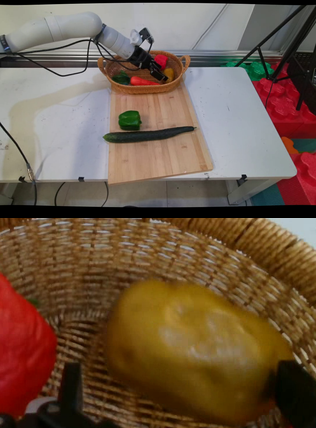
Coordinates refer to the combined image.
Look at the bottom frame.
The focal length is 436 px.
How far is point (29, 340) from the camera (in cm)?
18.8
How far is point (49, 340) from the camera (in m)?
0.20
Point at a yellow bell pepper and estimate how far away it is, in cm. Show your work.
Pixel: (196, 349)
Edges: (165, 407), (224, 298)
Size in the image = √((224 - 165)² + (407 - 298)²) = 124 px
Real size ≈ 5.9 cm
Depth = focal length × real size / size in the image = 436 × 5.9 / 124 = 20.7 cm
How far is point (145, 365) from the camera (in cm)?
20.1
